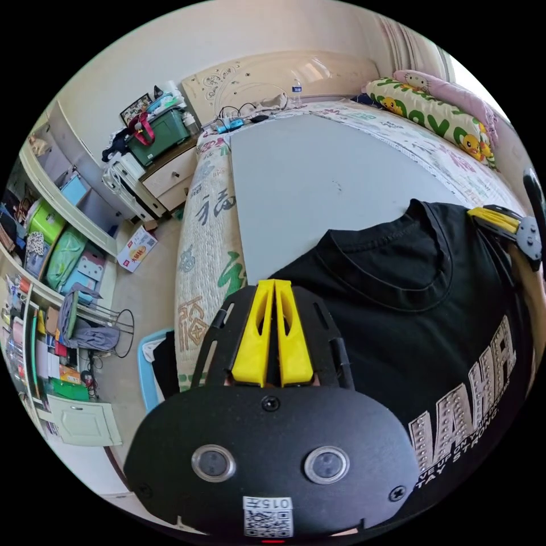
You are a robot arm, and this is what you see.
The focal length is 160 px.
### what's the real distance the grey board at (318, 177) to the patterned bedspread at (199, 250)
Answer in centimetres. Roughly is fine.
27 centimeters

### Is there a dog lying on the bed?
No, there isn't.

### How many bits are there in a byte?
Eight bits.

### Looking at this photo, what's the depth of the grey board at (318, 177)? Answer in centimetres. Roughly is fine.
27 centimeters

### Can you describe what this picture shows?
A fisheye view of a bedroom shows a gripper with yellow fingers in front of a bed, where a black T-shirt lies partly on a grey board, with cluttered shelves off to the left.

